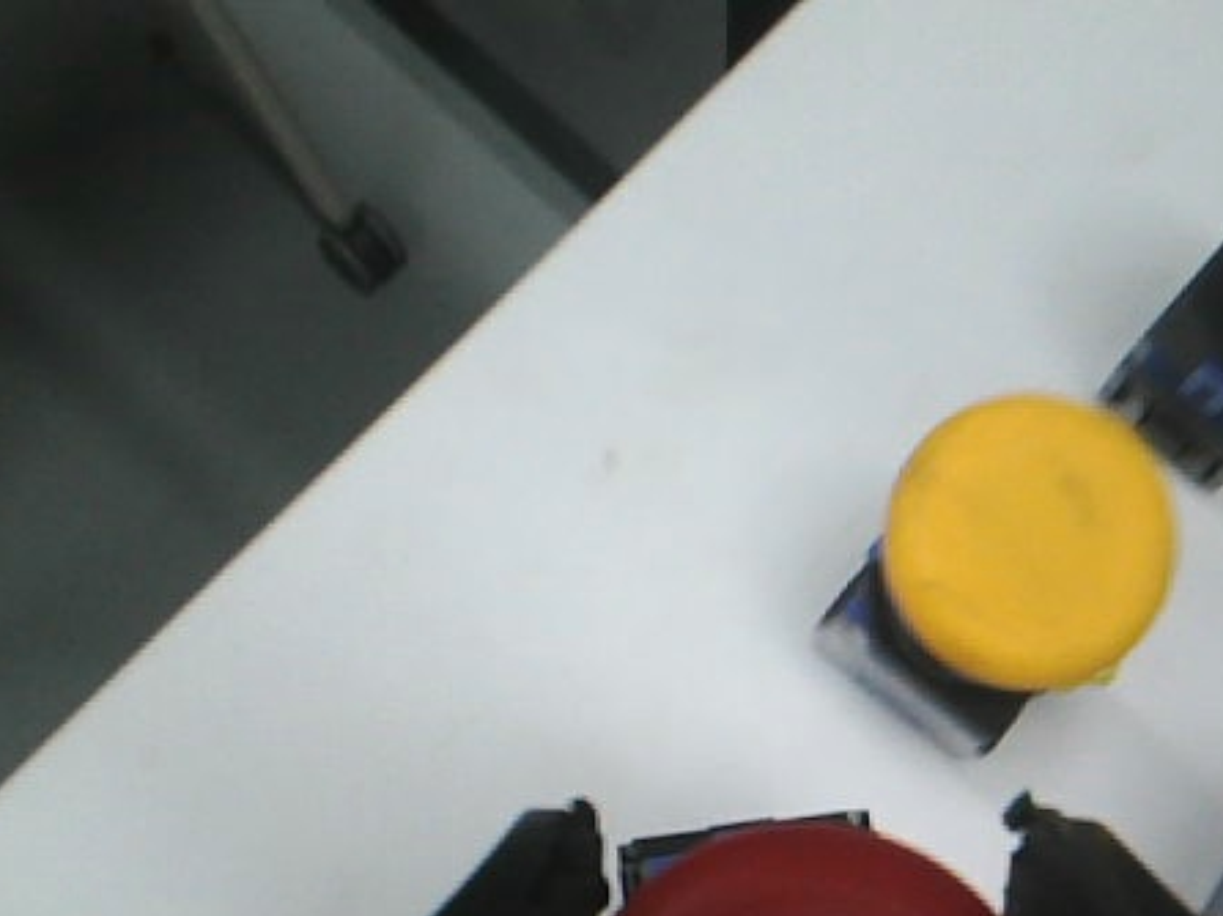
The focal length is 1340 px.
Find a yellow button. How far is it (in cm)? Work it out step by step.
Position in the image: (1032, 522)
Edge pixels: (1028, 396), (1028, 689)
Span in pixels = 689 - 396 = 293 px
True span: about 3.8 cm
Distance = focal length * true span / span in pixels = 1340 * 3.8 / 293 = 17.4 cm
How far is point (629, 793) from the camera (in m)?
0.234
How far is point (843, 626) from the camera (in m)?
0.221
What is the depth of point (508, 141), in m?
1.060
